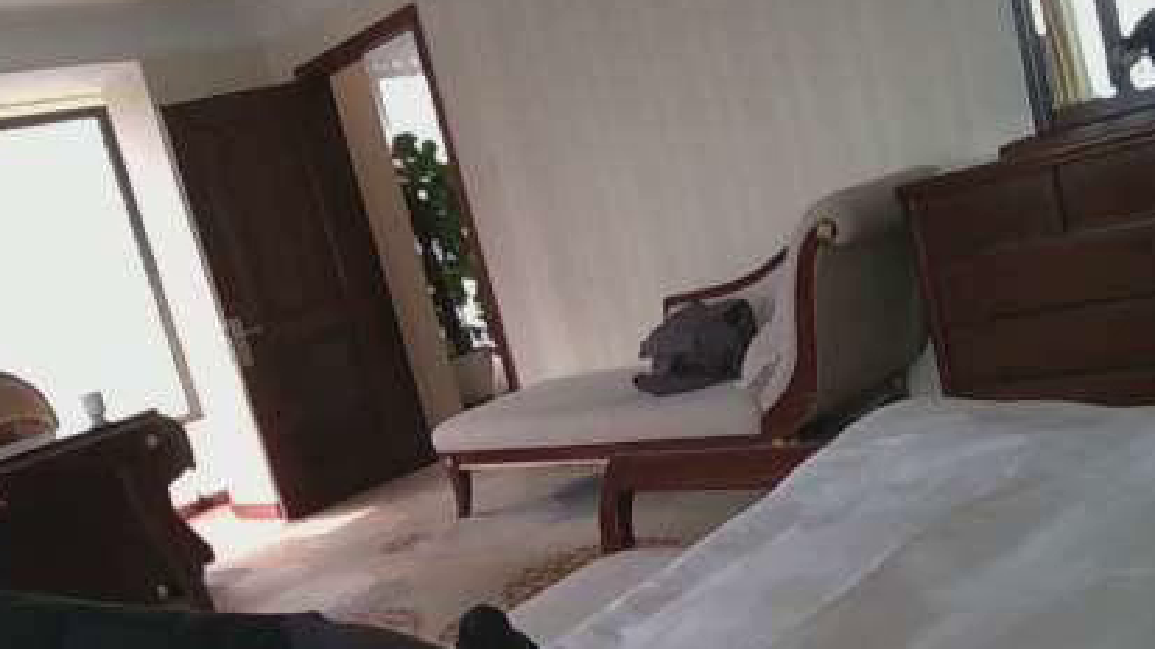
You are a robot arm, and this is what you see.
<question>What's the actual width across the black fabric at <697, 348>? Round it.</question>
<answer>0.4 m</answer>
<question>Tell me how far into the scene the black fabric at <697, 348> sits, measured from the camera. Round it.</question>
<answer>3.5 m</answer>
